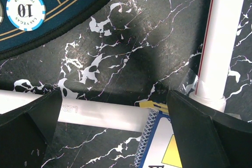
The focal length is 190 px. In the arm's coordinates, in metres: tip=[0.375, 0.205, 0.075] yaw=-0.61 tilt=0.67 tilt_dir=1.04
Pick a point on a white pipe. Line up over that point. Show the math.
White pipe: pixel (105, 115)
Where the gripper would land: (117, 75)
Error right in the picture ≈ -0.011 m
Error up in the picture ≈ -0.035 m
Picture right, in the arm's axes = (cos(yaw), sin(yaw)) = (cos(-0.61), sin(-0.61)) = (0.820, -0.573)
Picture up, in the arm's axes = (-sin(yaw), cos(yaw)) = (0.573, 0.820)
Move = error right * picture right + error up * picture up = -0.011 * (0.820, -0.573) + (-0.035) * (0.573, 0.820) = (-0.029, -0.022) m
Target = tip + move = (0.375, 0.205) + (-0.029, -0.022) = (0.346, 0.183) m
Distance to move = sqrt((-0.029)^2 + (-0.022)^2) = 0.036 m
Lined up before the move (within 0.02 m)? 0.036 >= 0.02, so no
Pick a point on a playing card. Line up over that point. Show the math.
Playing card: pixel (158, 143)
Where the gripper would land: (117, 75)
Error right in the picture ≈ 0.038 m
Error up in the picture ≈ -0.047 m
Picture right, in the arm's axes = (cos(yaw), sin(yaw)) = (cos(-0.61), sin(-0.61)) = (0.820, -0.573)
Picture up, in the arm's axes = (-sin(yaw), cos(yaw)) = (0.573, 0.820)
Move = error right * picture right + error up * picture up = 0.038 * (0.820, -0.573) + (-0.047) * (0.573, 0.820) = (0.004, -0.060) m
Target = tip + move = (0.375, 0.205) + (0.004, -0.060) = (0.379, 0.145) m
Distance to move = sqrt(0.004^2 + (-0.060)^2) = 0.060 m
Lined up before the move (within 0.02 m)? 0.060 >= 0.02, so no
